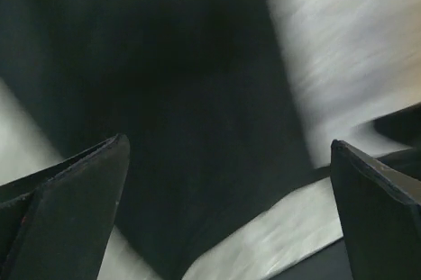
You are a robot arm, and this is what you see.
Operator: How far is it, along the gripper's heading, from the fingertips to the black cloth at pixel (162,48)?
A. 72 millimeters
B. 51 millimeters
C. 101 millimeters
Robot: C
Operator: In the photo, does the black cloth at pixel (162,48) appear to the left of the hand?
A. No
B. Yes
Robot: B
